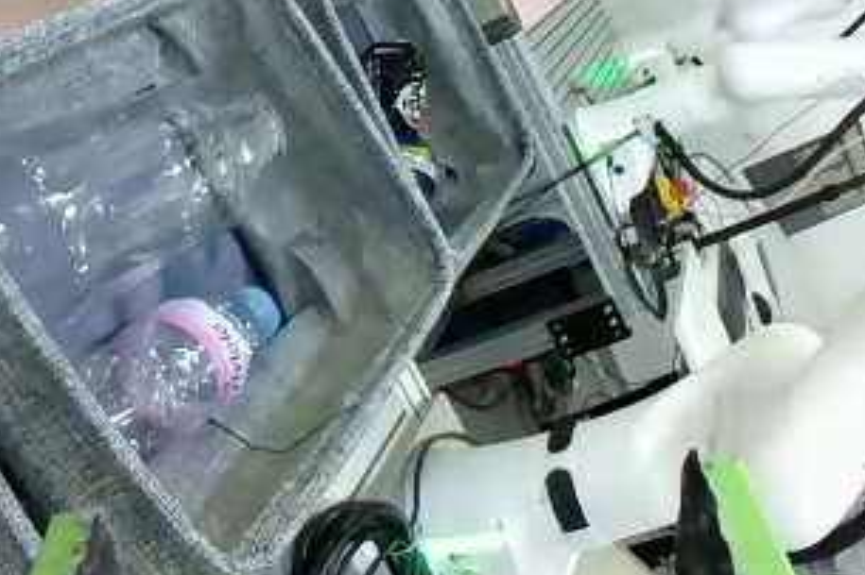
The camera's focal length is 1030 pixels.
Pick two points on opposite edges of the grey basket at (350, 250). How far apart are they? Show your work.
Real span ≈ 22.1 cm
Edges: (1, 40), (331, 476)
Apparent span = √((331 - 1)² + (476 - 40)²) = 547 px
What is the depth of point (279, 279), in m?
0.605
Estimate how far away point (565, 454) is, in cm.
85.2
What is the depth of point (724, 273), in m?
2.376
